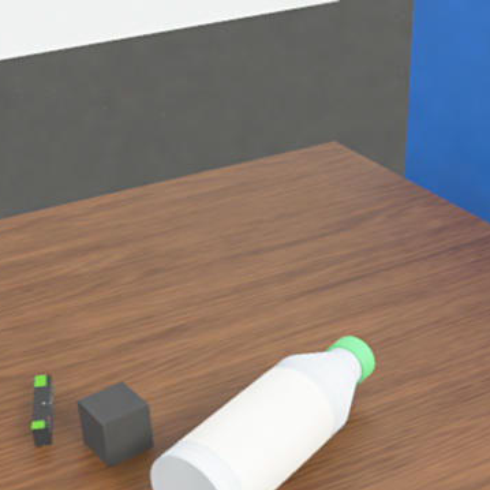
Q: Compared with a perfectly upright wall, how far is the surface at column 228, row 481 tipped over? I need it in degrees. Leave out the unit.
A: 38
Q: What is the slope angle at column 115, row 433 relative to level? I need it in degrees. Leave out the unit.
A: 90
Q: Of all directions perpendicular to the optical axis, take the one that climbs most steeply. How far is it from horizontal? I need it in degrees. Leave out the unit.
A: 64
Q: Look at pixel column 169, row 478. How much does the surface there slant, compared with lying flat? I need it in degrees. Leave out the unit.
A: 90
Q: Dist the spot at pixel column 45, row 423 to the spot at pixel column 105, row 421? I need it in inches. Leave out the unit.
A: 2.0
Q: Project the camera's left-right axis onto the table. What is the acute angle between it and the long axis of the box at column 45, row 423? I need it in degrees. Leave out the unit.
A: 81
